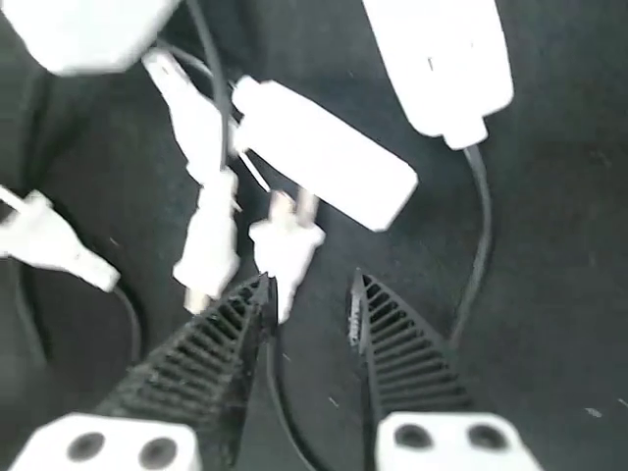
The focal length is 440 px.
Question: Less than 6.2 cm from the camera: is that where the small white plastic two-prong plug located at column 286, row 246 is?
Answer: No.

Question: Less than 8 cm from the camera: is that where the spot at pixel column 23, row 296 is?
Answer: No.

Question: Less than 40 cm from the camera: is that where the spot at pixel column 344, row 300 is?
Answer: Yes.

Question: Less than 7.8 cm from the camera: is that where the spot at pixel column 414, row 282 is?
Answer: No.

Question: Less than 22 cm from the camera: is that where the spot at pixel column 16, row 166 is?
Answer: Yes.

